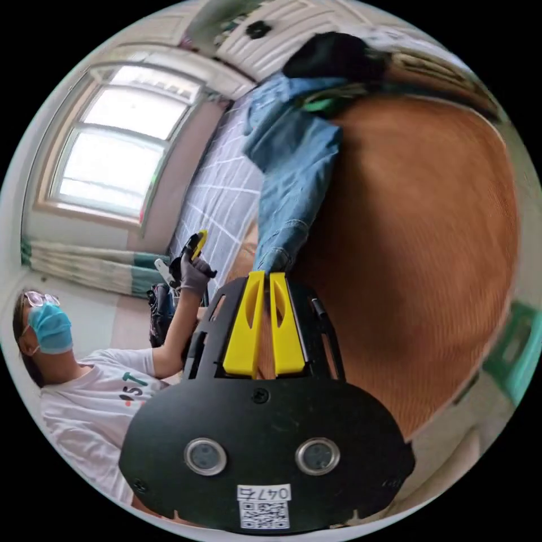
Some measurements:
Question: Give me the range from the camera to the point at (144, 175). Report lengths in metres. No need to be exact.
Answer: That's 1.47 m.

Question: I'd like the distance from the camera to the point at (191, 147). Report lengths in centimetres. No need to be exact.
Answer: It's roughly 145 cm from the lens.

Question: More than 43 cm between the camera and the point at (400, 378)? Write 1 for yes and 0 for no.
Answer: 0

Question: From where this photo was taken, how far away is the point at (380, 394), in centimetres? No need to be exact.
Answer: Estimated at 20 cm.

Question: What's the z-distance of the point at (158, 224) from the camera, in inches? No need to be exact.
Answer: 66 in or so.

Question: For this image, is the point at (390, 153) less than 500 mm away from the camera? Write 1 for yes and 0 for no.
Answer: 1

